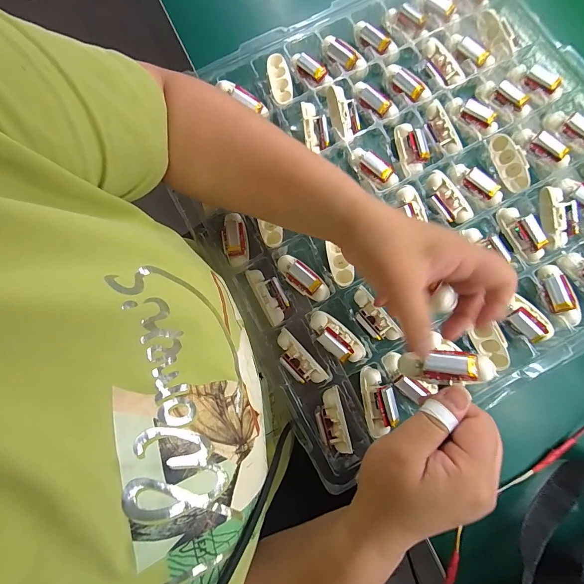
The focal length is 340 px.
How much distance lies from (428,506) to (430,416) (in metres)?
0.051

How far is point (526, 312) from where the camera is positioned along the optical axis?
1.069ft

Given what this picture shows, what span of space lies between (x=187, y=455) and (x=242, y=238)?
21.9 cm

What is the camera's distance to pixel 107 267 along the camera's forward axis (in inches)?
7.18

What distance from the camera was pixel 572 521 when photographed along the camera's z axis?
311 millimetres

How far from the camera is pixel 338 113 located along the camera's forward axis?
38.0cm

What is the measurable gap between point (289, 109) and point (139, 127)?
214 mm

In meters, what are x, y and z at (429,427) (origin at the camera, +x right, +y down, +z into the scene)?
(0.089, 0.088, 0.218)

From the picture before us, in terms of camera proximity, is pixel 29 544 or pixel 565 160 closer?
pixel 29 544

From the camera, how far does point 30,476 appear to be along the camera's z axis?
0.140m

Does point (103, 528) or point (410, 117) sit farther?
point (410, 117)

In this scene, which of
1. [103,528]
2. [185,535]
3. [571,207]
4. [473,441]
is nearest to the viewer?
[103,528]

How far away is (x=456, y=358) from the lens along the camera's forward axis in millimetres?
236

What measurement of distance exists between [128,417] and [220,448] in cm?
6.2

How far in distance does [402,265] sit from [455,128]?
25.6 centimetres

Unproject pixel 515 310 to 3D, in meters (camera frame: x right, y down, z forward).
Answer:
(0.219, 0.018, 0.328)

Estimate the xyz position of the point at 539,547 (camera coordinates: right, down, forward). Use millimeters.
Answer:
(213, 219, 288)

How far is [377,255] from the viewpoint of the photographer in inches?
8.70

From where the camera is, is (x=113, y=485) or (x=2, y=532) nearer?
(x=2, y=532)

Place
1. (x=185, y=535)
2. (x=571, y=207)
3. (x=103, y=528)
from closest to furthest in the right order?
(x=103, y=528) < (x=185, y=535) < (x=571, y=207)

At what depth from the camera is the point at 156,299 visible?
19.4cm

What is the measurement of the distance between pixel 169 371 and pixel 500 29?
1.651ft

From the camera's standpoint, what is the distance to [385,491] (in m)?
0.216
